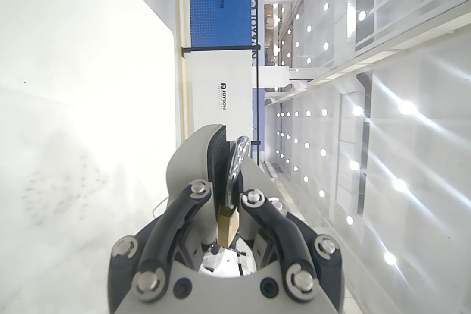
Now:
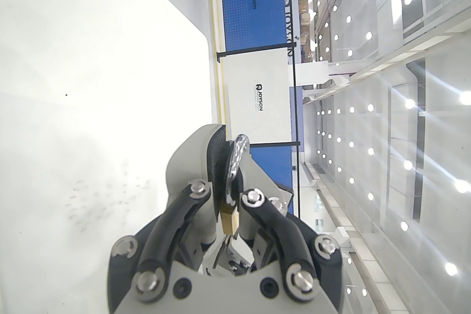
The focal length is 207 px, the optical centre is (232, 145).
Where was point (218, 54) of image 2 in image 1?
[183, 50]
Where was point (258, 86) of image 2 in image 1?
[223, 84]
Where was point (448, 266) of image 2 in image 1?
[387, 256]
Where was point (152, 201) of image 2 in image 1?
[111, 196]
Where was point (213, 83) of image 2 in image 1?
[177, 79]
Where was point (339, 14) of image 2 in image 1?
[301, 22]
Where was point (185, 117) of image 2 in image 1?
[148, 112]
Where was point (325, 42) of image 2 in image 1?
[287, 47]
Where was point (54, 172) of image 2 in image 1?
[10, 162]
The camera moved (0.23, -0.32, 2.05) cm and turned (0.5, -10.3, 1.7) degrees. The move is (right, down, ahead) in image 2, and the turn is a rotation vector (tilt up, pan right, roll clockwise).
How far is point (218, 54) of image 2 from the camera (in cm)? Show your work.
Same point in image 1: (183, 50)
Lens distortion: small
Without the rotation = (183, 50) rotated by (-0.5, 10.3, -1.7) degrees = (219, 56)
Disparity in y = 56 - 54 = 2 px, too small to triangulate
Depth by eye ~ 309.9 cm
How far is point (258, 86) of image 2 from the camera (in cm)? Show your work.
Same point in image 1: (223, 84)
Lens distortion: small
Without the rotation = (223, 84) rotated by (-0.5, 10.3, -1.7) degrees = (259, 85)
Disparity in x = 259 - 258 = 1 px, too small to triangulate
Depth by eye ~ 307.8 cm
